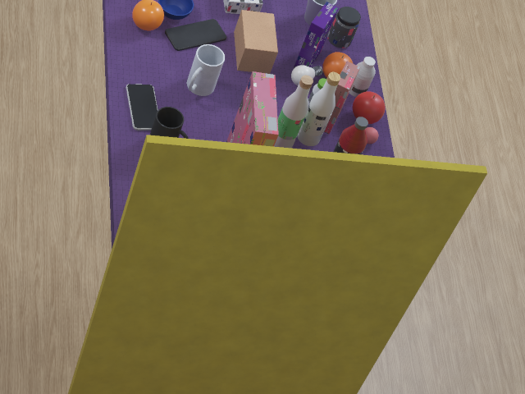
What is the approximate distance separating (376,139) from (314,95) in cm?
23.1

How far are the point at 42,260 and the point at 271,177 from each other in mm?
1458

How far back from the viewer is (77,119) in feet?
16.092

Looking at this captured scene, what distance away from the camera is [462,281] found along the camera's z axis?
490.1 cm

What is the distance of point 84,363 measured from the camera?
3.808 m

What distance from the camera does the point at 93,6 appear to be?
17.146 feet

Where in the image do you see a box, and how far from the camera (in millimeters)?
(317,35), 3879 millimeters

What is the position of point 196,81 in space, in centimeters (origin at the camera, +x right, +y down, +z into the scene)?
(-16.5, -28.7, 381.4)

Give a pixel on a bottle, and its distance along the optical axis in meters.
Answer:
(363, 76), 3.922 meters

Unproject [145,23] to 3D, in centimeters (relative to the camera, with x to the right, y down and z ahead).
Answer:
(-29.7, -44.1, 388.8)

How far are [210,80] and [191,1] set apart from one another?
0.292 meters

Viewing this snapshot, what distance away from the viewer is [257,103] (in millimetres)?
3472

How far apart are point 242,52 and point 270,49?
7.2cm

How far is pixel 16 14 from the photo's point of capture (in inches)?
201.34

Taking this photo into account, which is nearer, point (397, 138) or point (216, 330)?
point (216, 330)

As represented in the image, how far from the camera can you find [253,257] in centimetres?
350.3

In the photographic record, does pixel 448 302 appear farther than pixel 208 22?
Yes

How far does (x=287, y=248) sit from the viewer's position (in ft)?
11.436

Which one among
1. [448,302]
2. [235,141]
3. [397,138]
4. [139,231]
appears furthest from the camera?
[397,138]
